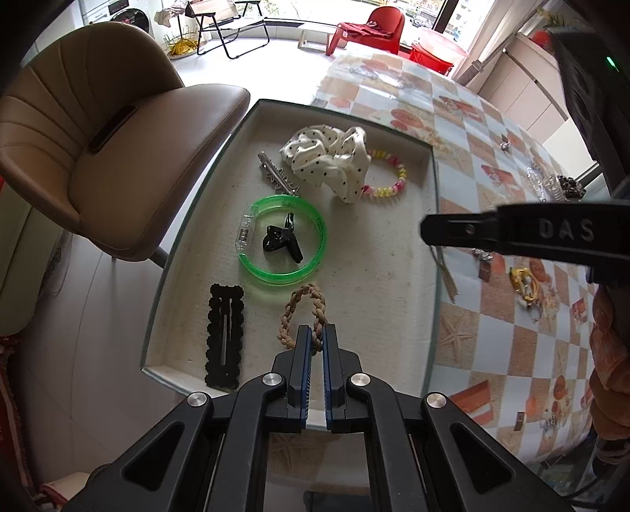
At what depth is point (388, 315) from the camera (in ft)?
0.660

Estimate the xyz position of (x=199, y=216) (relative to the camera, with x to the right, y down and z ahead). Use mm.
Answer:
(-101, -44, 186)

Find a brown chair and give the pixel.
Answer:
[117,158]

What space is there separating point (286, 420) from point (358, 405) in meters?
0.024

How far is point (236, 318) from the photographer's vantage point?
179 mm

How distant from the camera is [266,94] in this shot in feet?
3.509

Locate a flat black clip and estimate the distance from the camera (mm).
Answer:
[224,334], 174 mm

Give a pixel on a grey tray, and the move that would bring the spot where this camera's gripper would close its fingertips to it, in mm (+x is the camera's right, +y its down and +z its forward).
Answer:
(432, 275), offset (100, -30, 64)

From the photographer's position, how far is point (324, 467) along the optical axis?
153 millimetres

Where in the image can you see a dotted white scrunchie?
(326,159)

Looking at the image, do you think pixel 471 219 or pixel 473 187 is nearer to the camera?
pixel 471 219

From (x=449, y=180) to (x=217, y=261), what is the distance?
290mm

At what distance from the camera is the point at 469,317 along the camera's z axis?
0.706 ft

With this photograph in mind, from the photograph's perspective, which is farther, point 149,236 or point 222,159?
point 149,236

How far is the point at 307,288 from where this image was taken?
0.153 metres

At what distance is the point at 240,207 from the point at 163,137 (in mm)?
373

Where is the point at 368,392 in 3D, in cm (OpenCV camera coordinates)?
(1.7, 4.0, 7.1)

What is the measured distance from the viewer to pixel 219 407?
0.067m

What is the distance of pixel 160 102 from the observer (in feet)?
1.353

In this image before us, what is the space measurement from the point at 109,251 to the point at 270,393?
0.445m

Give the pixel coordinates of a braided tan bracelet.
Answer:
[303, 311]

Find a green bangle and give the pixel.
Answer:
[282,246]

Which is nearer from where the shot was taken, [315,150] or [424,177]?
[315,150]
